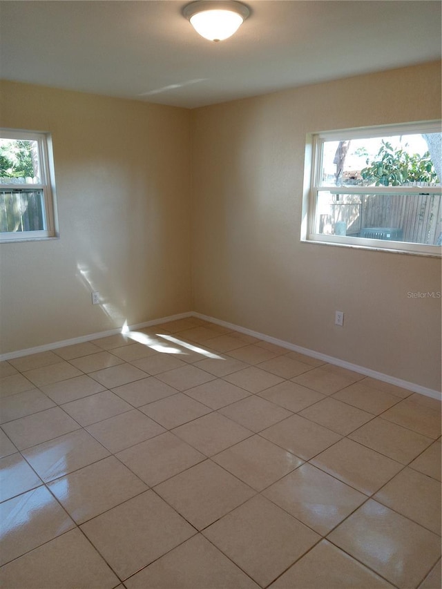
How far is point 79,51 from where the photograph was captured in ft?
8.51

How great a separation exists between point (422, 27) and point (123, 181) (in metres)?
2.81

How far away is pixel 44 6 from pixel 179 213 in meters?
2.79

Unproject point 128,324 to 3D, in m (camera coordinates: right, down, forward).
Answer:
(-0.96, 0.32, 4.52)

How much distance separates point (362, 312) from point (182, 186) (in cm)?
235

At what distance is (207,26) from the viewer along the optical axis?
2045mm

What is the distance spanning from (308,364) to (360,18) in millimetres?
2519

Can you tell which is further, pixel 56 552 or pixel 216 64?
pixel 216 64

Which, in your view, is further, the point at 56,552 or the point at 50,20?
the point at 50,20

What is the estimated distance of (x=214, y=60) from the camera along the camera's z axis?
275cm

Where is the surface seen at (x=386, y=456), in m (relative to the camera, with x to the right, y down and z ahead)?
(0.93, 0.91, 2.44)

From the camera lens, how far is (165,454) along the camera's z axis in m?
2.44

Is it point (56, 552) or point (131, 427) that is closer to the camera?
point (56, 552)

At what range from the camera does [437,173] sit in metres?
2.97

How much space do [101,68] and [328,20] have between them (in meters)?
1.60

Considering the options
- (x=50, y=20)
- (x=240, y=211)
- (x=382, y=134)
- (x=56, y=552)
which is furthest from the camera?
(x=240, y=211)

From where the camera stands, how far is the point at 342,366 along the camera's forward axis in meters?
3.64

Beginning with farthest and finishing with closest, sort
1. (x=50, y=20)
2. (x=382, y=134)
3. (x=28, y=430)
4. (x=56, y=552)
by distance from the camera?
(x=382, y=134), (x=28, y=430), (x=50, y=20), (x=56, y=552)

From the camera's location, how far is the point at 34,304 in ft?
12.5

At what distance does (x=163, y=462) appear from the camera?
93.3 inches

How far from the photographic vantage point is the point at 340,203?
3.57 meters

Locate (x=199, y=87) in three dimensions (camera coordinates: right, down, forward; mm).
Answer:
(-169, -1666, 3484)

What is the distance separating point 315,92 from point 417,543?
122 inches
